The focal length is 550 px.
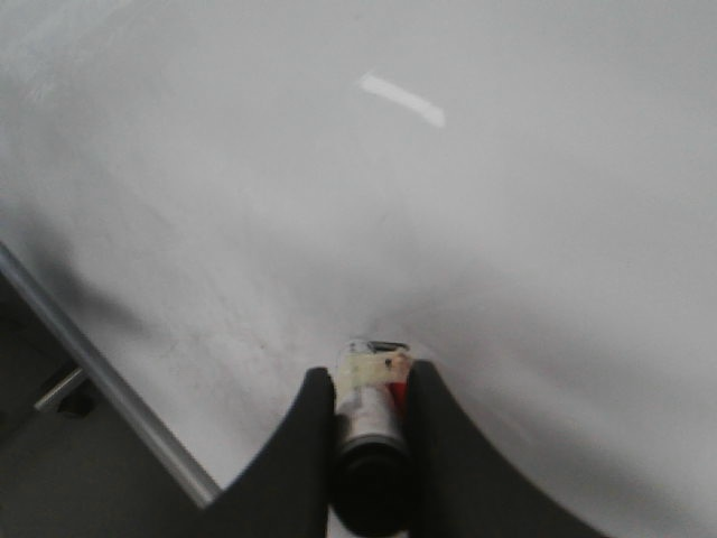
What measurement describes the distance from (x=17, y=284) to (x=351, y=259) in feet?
0.93

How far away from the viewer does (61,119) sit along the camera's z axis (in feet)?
1.06

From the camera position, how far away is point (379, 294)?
0.21 meters

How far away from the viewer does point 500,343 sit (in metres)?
0.20

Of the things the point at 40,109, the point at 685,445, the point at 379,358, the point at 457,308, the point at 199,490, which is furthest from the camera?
the point at 40,109

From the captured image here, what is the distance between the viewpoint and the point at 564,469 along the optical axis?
0.18 m

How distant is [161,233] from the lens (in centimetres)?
27.8

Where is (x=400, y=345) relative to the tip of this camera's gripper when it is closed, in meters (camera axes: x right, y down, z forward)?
(0.014, 0.003, 0.098)

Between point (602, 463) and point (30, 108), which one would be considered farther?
point (30, 108)

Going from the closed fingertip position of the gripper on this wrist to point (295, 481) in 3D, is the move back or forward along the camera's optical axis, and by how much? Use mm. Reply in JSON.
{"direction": "back", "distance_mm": 44}

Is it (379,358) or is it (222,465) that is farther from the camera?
(222,465)

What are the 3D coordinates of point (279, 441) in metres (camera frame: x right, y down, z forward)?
(-0.013, 0.028, 0.084)

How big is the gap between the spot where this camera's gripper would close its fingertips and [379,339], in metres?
0.10

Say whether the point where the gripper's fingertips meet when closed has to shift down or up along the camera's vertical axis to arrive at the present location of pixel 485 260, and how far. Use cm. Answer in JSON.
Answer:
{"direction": "up", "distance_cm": 3.1}

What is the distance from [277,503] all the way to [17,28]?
0.38 metres

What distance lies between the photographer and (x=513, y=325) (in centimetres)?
19.7

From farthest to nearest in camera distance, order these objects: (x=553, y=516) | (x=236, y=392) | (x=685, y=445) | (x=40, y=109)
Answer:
(x=40, y=109) → (x=236, y=392) → (x=685, y=445) → (x=553, y=516)

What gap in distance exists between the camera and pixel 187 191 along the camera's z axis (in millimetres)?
261

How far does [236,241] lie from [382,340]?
0.08m

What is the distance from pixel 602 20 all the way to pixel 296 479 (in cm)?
18.4

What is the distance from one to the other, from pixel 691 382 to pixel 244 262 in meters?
0.17

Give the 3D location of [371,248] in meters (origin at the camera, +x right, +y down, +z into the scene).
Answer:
(0.003, -0.004, 0.214)

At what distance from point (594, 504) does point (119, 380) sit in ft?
0.86

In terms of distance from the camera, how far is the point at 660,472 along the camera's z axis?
172mm

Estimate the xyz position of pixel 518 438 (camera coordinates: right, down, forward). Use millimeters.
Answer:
(54, 63, 191)

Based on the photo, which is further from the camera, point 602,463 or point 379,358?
point 602,463

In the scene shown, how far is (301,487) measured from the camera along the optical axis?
7.2 centimetres
